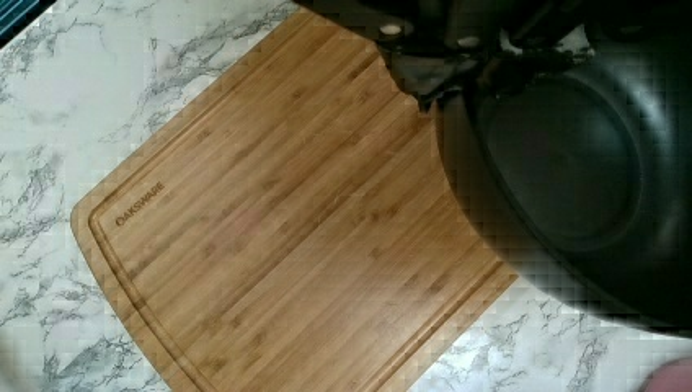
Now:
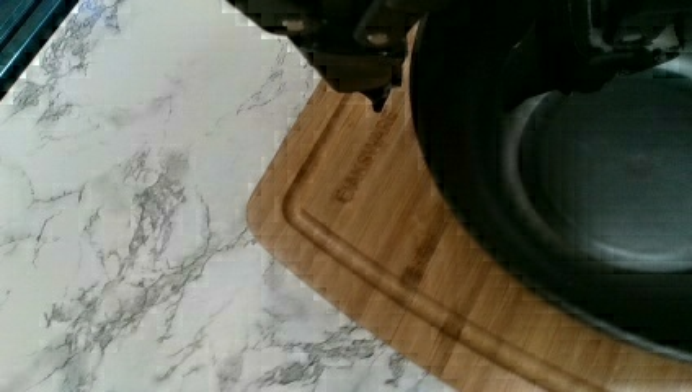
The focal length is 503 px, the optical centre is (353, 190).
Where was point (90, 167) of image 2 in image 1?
[11, 143]
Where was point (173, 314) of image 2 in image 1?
[28, 245]
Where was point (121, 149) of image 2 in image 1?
[30, 138]
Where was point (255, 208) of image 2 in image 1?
[76, 210]
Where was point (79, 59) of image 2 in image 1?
[24, 65]
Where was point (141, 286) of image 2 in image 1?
[17, 224]
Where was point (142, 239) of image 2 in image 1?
[26, 198]
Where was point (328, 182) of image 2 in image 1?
[116, 210]
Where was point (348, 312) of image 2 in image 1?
[98, 280]
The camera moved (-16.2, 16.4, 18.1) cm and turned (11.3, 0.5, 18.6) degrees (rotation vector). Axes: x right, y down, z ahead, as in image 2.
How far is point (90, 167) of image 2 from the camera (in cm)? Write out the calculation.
In image 1: (11, 143)
Lens distortion: small
Without the rotation = (11, 143) rotated by (-11.3, -0.5, -18.6) degrees = (16, 357)
Shift in y = 357 - 167 = 190 px
Pixels from centre = 357 - 190 = 167 px
Depth = (focal length * move down - pixels from centre * move ahead) / shift = (503 * 16.4 - 167 * 18.1) / 190 = (8249.2 - 3022.7) / 190 = 5226.5 / 190 = 27.5 cm
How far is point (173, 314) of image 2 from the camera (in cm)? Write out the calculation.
In image 1: (28, 245)
Lens distortion: small
Without the rotation = (28, 245) rotated by (-11.3, -0.5, -18.6) degrees = (54, 459)
Shift in y = 459 - 314 = 145 px
Pixels from centre = 459 - 190 = 269 px
Depth = (focal length * move down - pixels from centre * move ahead) / shift = (503 * 16.4 - 269 * 18.1) / 145 = (8249.2 - 4868.9) / 145 = 3380.3 / 145 = 23.3 cm
